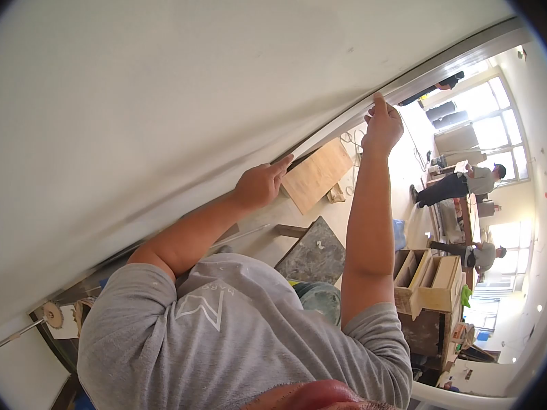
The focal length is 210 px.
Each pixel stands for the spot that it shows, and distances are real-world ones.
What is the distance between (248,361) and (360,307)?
226 millimetres

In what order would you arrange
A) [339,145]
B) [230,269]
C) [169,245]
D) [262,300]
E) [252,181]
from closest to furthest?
1. [262,300]
2. [169,245]
3. [230,269]
4. [252,181]
5. [339,145]

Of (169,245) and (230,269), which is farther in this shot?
(230,269)

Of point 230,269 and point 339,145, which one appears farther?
point 339,145

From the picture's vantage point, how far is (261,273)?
39.6cm

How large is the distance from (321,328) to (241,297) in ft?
0.41

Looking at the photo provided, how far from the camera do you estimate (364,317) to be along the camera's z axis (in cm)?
26.5

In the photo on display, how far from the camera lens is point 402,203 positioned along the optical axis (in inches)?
92.84

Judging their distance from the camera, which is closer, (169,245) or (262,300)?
(262,300)

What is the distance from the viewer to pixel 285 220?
1544 mm

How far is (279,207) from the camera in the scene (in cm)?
159.3

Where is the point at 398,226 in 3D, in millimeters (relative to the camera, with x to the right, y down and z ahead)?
(1465, 243, 2140)

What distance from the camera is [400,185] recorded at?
234.4cm

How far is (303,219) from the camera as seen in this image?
65.01 inches

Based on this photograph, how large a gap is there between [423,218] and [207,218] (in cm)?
326.4

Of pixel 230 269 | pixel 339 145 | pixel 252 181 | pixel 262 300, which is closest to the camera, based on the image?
pixel 262 300

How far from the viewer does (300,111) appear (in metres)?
0.31

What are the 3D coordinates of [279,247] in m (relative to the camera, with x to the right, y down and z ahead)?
(0.047, 0.310, 1.529)

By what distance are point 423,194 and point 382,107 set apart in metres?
2.98

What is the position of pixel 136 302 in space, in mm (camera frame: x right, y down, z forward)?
(-154, 113, 182)

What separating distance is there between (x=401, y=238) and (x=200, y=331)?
258.0cm

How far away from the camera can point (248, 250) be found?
4.893 ft

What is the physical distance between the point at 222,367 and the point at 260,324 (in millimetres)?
88
